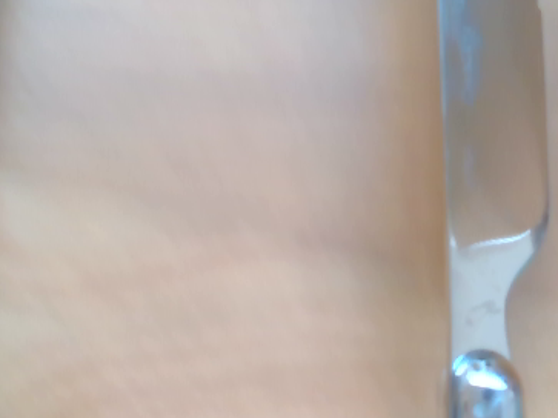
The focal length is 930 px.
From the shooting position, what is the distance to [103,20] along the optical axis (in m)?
0.168

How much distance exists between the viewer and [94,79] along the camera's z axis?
0.551ft

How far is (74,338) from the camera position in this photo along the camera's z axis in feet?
0.550

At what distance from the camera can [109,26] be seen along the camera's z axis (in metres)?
0.168

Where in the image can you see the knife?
(488, 200)

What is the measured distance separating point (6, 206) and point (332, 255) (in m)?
0.059

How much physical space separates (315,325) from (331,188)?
25 millimetres

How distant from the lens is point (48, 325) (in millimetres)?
167

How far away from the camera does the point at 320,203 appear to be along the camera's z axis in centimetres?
16.9

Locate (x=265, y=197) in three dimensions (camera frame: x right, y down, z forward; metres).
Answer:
(-0.003, -0.002, 0.169)

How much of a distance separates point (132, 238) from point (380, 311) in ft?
0.153

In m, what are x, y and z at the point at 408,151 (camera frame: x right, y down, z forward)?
(0.024, -0.011, 0.170)

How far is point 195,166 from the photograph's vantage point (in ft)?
0.552

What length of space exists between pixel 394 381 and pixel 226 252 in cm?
3.8

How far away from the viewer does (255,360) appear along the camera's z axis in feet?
0.549
